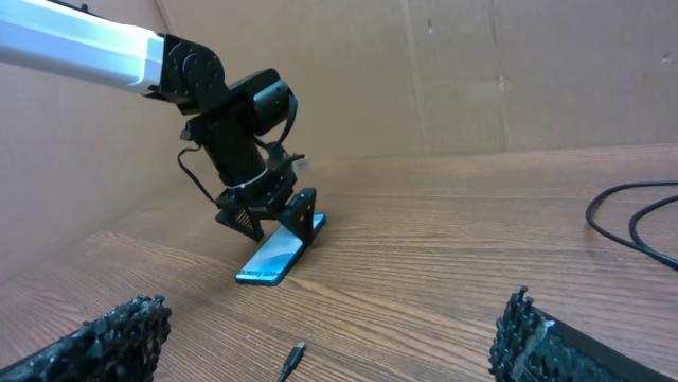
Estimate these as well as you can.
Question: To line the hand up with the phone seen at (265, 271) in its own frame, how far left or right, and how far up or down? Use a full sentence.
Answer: To center the phone seen at (265, 271) on the tool axis, the gripper moves 0.096 m left and 0.217 m down.

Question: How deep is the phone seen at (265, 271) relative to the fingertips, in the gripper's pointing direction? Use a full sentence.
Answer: Moving straight along its axis, the tool tip reaches the level of the phone seen at (265, 271) after 0.298 m.

